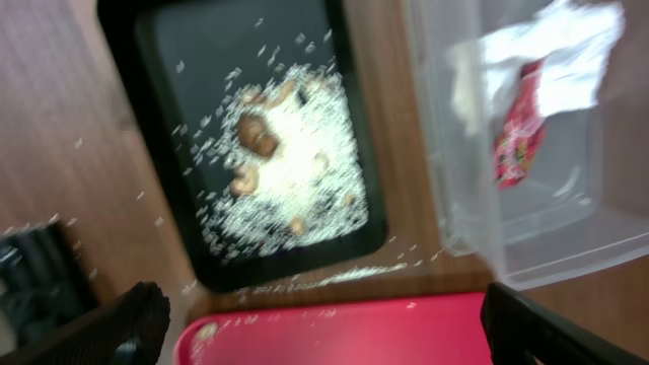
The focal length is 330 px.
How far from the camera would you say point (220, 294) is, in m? I'd estimate 0.352 m.
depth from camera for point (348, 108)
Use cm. It's about 31.9 cm away.
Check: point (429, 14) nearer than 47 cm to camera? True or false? true
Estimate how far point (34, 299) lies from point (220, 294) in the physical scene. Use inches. My estimate is 6.6 in.
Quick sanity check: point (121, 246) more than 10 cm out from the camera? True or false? true
